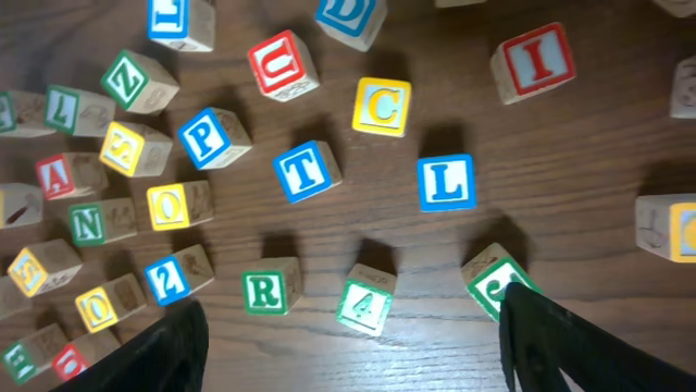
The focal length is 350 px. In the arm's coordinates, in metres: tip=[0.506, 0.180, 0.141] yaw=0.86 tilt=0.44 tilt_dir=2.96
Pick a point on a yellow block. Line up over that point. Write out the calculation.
Yellow block: pixel (383, 99)
Where the gripper would land: (395, 236)
Error right in the picture ≈ -0.005 m
Error up in the picture ≈ 0.083 m
Picture right, in the arm's axes = (cos(yaw), sin(yaw)) = (cos(0.86), sin(0.86)) = (0.652, 0.758)
Picture up, in the arm's axes = (-sin(yaw), cos(yaw)) = (-0.758, 0.652)
Move = error right * picture right + error up * picture up = -0.005 * (0.652, 0.758) + 0.083 * (-0.758, 0.652) = (-0.066, 0.050) m
Target = tip + move = (0.506, 0.180) + (-0.066, 0.050) = (0.440, 0.230) m
Length of the move = sqrt((-0.066)^2 + 0.050^2) = 0.083 m
Already lined up (within 0.02 m)? 0.083 >= 0.02, so no
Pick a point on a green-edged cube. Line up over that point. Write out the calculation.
Green-edged cube: pixel (371, 283)
Where the gripper would land: (395, 236)
Error right in the picture ≈ -0.012 m
Error up in the picture ≈ -0.026 m
Picture right, in the arm's axes = (cos(yaw), sin(yaw)) = (cos(0.86), sin(0.86)) = (0.652, 0.758)
Picture up, in the arm's axes = (-sin(yaw), cos(yaw)) = (-0.758, 0.652)
Move = error right * picture right + error up * picture up = -0.012 * (0.652, 0.758) + (-0.026) * (-0.758, 0.652) = (0.012, -0.026) m
Target = tip + move = (0.506, 0.180) + (0.012, -0.026) = (0.518, 0.154) m
Length of the move = sqrt(0.012^2 + (-0.026)^2) = 0.029 m
Already lined up (within 0.02 m)? 0.029 >= 0.02, so no
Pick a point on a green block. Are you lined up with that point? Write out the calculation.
Green block: pixel (85, 213)
Where the gripper would land: (395, 236)
Error right in the picture ≈ -0.222 m
Error up in the picture ≈ 0.011 m
Picture right, in the arm's axes = (cos(yaw), sin(yaw)) = (cos(0.86), sin(0.86)) = (0.652, 0.758)
Picture up, in the arm's axes = (-sin(yaw), cos(yaw)) = (-0.758, 0.652)
Move = error right * picture right + error up * picture up = -0.222 * (0.652, 0.758) + 0.011 * (-0.758, 0.652) = (-0.153, -0.161) m
Target = tip + move = (0.506, 0.180) + (-0.153, -0.161) = (0.353, 0.019) m
Length of the move = sqrt((-0.153)^2 + (-0.161)^2) = 0.222 m
Lined up (within 0.02 m)? 0.222 >= 0.02, so no
